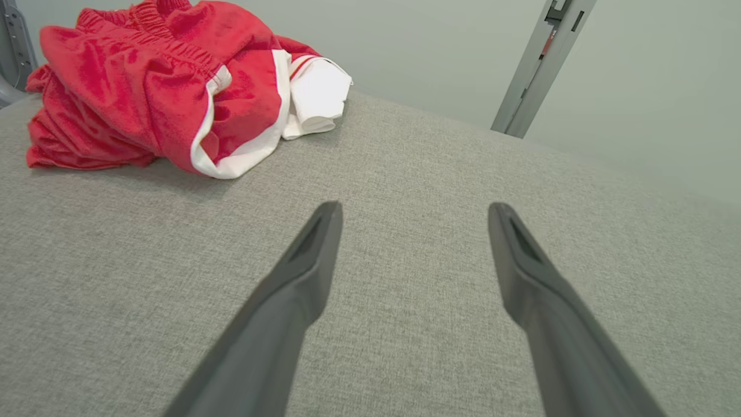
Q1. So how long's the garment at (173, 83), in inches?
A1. Probably 11.0 in.

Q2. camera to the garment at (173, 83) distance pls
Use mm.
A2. Looks like 214 mm.

